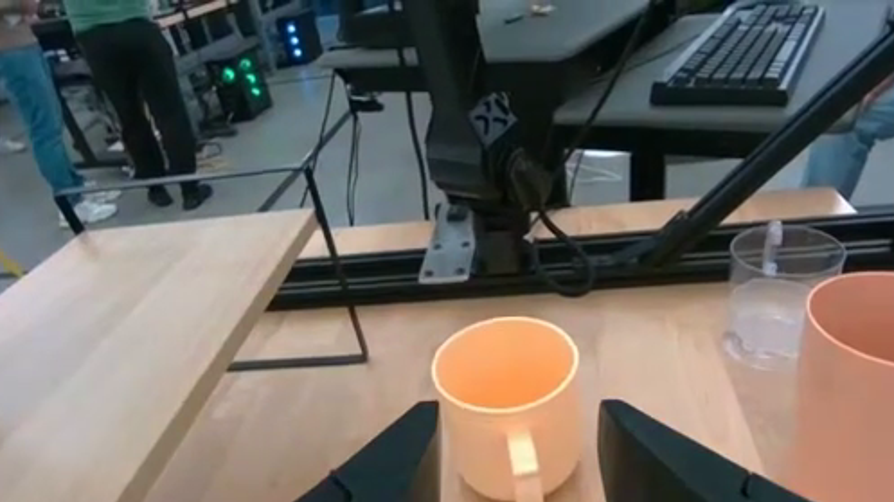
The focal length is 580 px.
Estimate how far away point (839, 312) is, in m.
0.30
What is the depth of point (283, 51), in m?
5.24
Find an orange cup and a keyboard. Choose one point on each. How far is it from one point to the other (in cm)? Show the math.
Orange cup: pixel (506, 362), depth ~ 37.9 cm
Keyboard: pixel (738, 65), depth ~ 72.1 cm
Offset in the image plane ~ 46.9 cm
Depth offset = 72.1 - 37.9 = 34.2 cm
Distance = sqrt(offset in the image plane**2 + depth offset**2) = sqrt(46.9**2 + 34.2**2) = 58.0 cm
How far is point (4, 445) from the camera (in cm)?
25.4
